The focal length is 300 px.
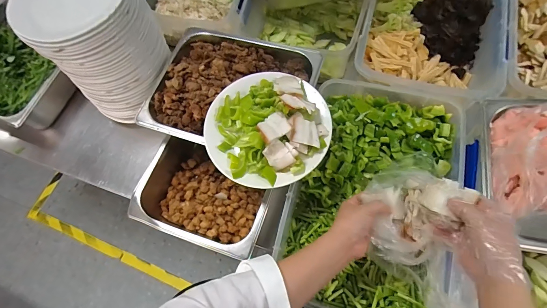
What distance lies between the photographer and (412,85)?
64.0 cm

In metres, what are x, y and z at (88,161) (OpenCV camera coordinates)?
(-0.463, 0.020, 0.747)

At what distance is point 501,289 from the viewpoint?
0.338 m

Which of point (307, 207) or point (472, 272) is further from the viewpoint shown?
point (307, 207)

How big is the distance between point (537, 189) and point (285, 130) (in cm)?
39.5

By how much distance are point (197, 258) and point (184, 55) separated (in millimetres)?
1042

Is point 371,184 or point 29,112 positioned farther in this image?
point 29,112

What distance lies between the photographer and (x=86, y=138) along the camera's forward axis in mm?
792

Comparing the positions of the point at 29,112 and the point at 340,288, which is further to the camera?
the point at 29,112

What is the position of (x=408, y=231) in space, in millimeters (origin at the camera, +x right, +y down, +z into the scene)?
(208, 119, 457)

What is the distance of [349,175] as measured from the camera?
56.3cm

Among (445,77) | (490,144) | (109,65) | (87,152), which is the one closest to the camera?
(490,144)

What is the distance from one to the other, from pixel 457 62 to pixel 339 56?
0.890 feet

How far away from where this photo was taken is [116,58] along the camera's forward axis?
606 mm

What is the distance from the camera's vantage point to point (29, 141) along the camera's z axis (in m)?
0.801

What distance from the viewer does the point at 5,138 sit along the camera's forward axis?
36.62 inches

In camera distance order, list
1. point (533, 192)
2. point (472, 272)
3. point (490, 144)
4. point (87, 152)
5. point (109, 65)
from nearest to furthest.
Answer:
point (472, 272), point (533, 192), point (490, 144), point (109, 65), point (87, 152)

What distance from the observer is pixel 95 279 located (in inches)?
57.55

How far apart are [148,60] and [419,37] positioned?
616 mm

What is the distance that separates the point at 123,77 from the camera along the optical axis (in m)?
0.648

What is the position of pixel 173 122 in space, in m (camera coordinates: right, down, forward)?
(-0.193, -0.061, 0.577)

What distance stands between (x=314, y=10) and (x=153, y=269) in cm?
131.4

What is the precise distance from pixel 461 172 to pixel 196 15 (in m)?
0.651
